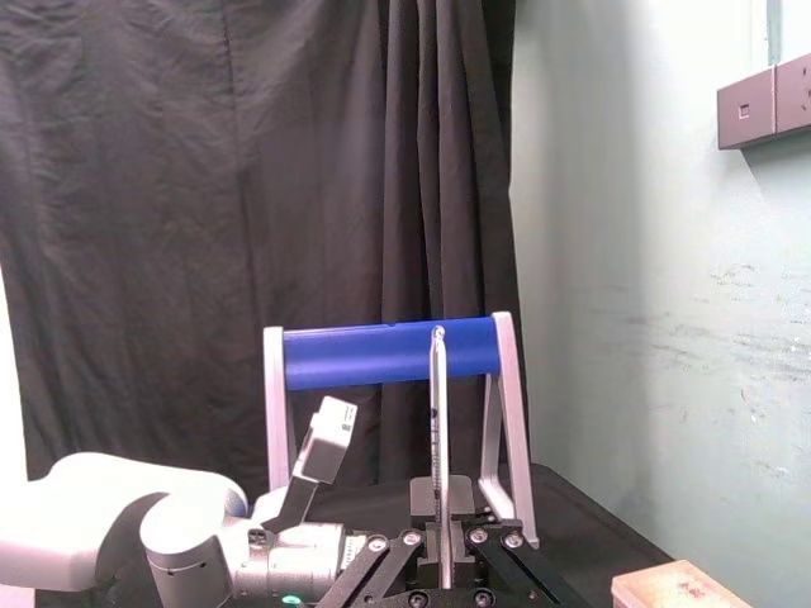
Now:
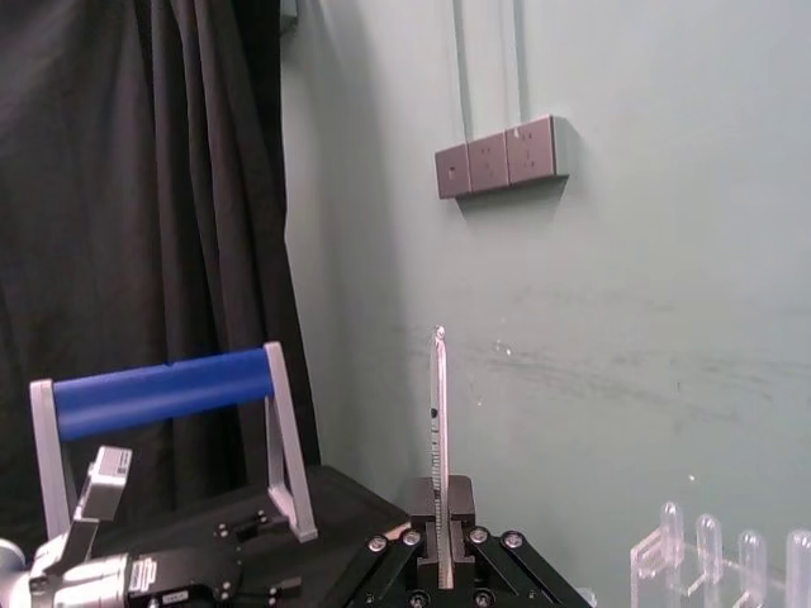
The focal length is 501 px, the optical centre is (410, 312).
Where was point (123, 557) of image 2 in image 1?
[338, 528]
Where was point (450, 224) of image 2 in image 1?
[728, 184]
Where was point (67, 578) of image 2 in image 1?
[283, 538]
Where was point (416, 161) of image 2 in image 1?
[682, 108]
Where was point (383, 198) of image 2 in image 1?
[629, 160]
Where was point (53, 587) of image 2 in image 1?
[269, 544]
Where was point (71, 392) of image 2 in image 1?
[299, 341]
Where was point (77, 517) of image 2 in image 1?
[297, 473]
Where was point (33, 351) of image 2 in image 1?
[270, 312]
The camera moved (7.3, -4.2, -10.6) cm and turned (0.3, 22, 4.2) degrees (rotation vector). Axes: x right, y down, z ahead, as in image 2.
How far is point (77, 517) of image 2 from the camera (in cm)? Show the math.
In image 1: (297, 473)
Lens distortion: small
Without the rotation = (297, 473) rotated by (-0.3, -22, -4.2) degrees = (79, 523)
Parallax in y = 523 - 517 = 6 px, too small to triangulate
Depth by eye ≈ 38.3 cm
